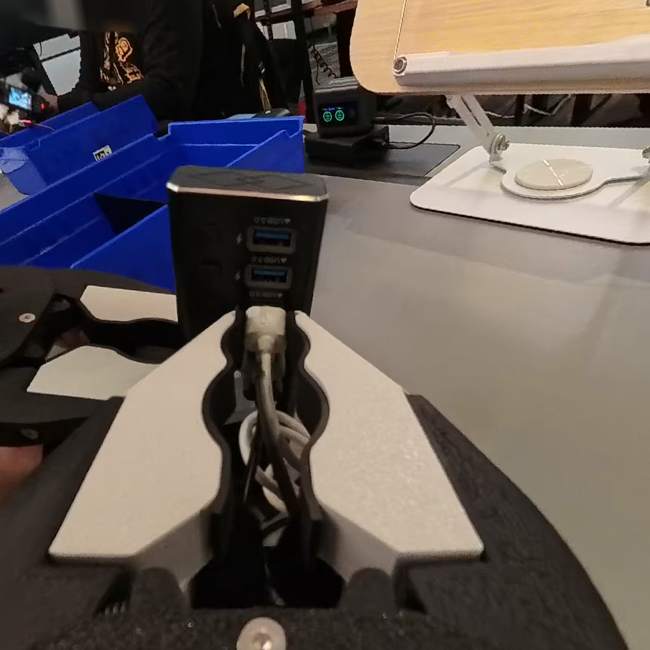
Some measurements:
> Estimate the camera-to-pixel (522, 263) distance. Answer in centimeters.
About 36.2 cm
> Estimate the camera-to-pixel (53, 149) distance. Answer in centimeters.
About 74.8 cm
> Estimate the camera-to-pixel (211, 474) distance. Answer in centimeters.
About 7.2 cm
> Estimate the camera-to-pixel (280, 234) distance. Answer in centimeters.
About 14.3 cm
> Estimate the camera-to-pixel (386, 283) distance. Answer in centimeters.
About 36.9 cm
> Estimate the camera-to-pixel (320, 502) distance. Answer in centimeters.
About 6.9 cm
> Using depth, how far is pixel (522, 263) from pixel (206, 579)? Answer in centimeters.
About 32.2 cm
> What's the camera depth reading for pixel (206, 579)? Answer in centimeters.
About 19.1 cm
